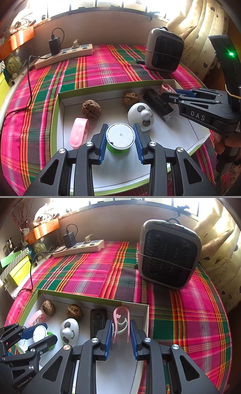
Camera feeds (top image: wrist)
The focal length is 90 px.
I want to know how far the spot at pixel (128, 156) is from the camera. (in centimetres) 11.2 centimeters.
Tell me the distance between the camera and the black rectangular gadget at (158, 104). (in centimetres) 15.2 centimeters.
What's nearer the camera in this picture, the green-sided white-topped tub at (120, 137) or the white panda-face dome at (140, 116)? The green-sided white-topped tub.
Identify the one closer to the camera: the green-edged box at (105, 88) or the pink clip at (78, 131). The pink clip.
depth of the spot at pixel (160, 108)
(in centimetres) 14.8 centimeters.
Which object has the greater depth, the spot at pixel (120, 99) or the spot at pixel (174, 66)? The spot at pixel (174, 66).
